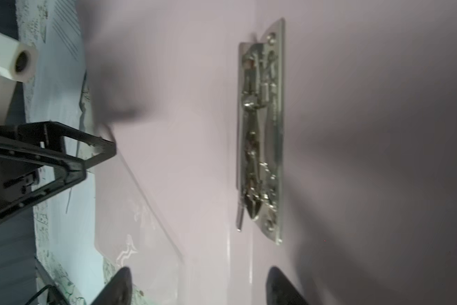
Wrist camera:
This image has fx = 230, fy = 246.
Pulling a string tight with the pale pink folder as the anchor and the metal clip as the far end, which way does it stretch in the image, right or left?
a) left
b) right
a
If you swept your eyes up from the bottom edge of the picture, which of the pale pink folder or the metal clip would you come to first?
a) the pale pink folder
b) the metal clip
a
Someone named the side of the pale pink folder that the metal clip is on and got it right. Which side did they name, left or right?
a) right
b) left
b
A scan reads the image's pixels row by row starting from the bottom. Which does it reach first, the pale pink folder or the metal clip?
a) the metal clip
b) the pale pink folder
b
